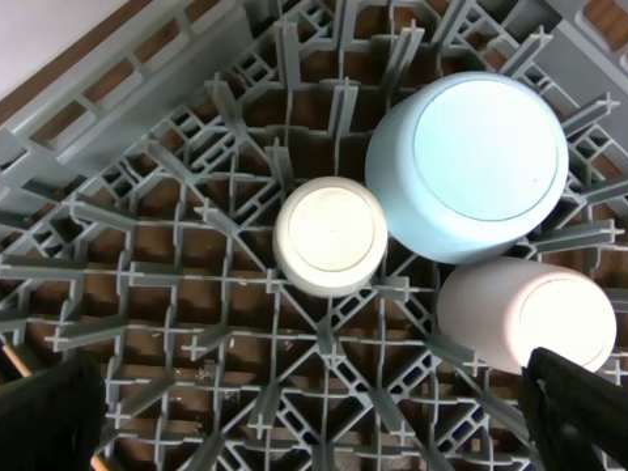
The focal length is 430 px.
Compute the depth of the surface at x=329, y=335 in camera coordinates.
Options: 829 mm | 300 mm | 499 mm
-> 300 mm
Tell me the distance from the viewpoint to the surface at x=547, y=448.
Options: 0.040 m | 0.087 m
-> 0.087 m
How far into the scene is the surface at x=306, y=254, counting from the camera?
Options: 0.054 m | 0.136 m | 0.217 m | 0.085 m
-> 0.217 m
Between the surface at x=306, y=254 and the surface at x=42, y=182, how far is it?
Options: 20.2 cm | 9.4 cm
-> 20.2 cm
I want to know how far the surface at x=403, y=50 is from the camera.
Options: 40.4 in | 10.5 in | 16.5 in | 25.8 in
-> 10.5 in
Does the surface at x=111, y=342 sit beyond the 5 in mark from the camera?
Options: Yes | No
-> Yes
